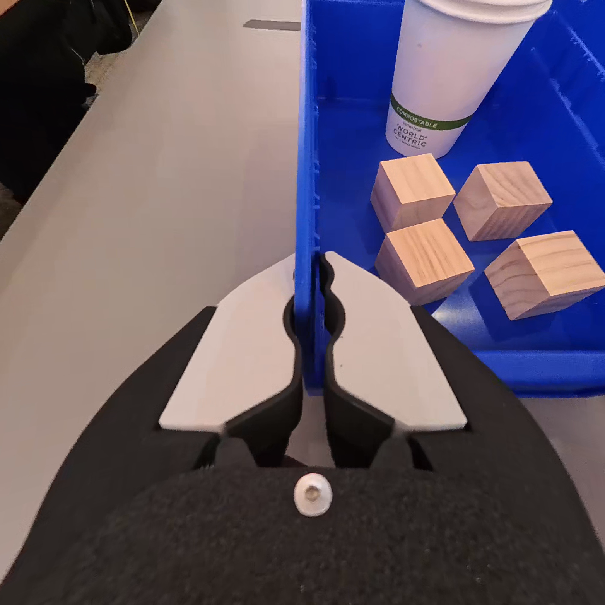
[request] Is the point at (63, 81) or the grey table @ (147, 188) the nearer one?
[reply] the grey table @ (147, 188)
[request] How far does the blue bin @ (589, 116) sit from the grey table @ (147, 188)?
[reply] 33 centimetres
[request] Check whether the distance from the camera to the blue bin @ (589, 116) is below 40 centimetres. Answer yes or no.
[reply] yes
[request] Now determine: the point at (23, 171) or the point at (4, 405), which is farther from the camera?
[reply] the point at (23, 171)
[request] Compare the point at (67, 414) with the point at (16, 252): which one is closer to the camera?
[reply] the point at (67, 414)
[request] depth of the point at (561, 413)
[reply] 18 centimetres
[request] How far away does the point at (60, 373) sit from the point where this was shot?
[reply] 19 centimetres
